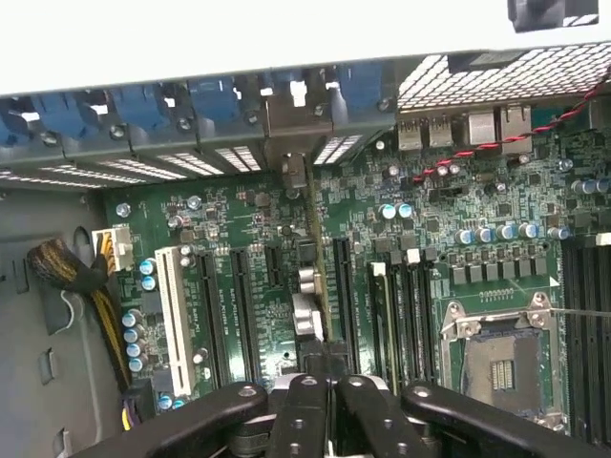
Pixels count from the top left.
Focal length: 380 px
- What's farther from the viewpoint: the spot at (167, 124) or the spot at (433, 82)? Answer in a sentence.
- The spot at (433, 82) lies farther out.
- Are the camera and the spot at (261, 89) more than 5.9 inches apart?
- no
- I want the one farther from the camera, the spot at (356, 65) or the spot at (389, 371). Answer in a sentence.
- I think the spot at (389, 371).
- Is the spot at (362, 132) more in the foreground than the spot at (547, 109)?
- yes
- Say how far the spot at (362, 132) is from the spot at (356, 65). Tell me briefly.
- Best guess: 1.1 inches.
